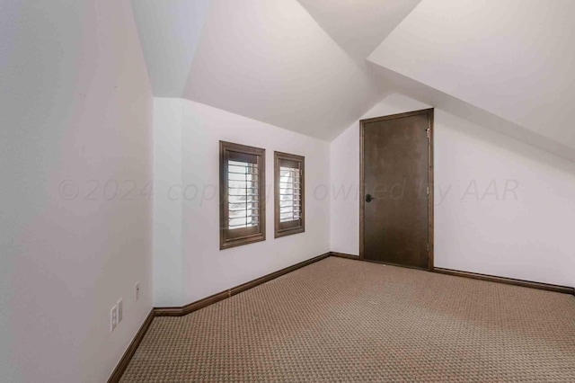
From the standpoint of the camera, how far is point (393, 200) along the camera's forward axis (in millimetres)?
3600

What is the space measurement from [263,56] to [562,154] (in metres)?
2.97

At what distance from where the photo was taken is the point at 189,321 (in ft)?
6.76

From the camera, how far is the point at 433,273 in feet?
10.7

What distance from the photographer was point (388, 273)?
3.28 m

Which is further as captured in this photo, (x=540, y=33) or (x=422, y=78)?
(x=422, y=78)

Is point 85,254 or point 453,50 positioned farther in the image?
point 453,50

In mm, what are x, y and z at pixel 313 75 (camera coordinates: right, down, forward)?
(248, -1128, 2605)

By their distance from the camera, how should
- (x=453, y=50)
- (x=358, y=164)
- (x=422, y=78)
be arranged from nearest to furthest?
(x=453, y=50), (x=422, y=78), (x=358, y=164)

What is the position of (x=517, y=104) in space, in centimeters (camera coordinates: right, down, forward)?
(191, -72, 222)

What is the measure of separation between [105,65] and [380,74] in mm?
2571

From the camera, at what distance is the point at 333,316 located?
2172 mm

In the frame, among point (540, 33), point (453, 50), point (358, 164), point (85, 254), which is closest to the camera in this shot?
point (85, 254)

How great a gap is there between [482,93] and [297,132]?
1.92 metres

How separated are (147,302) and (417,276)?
2.83m

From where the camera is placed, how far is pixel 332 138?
160 inches

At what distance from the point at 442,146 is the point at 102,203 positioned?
3.47 meters

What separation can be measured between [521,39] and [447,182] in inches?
69.1

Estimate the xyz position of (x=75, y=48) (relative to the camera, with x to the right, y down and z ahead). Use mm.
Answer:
(-857, -578, 1084)

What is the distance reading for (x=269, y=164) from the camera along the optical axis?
3000mm

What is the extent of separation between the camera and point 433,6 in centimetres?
192

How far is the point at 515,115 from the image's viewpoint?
7.64ft
